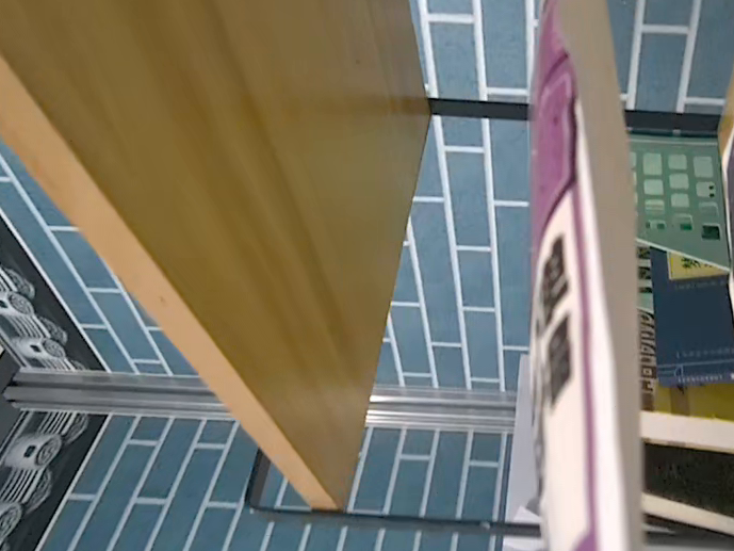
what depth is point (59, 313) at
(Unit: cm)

91.9 cm

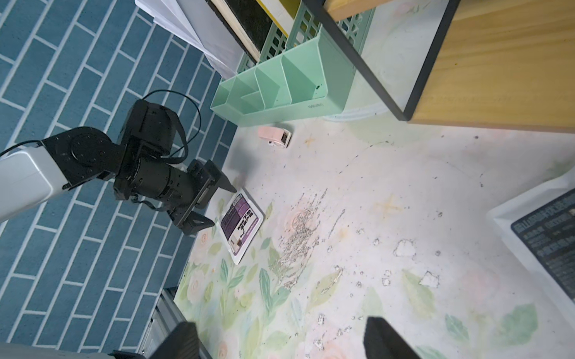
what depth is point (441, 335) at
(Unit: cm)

23.3 cm

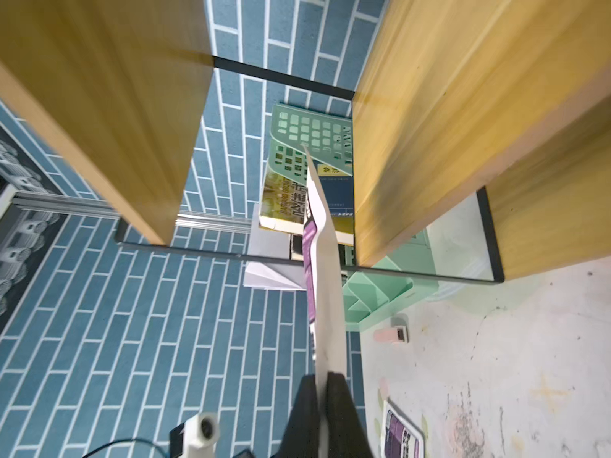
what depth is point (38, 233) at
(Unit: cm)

71.5 cm

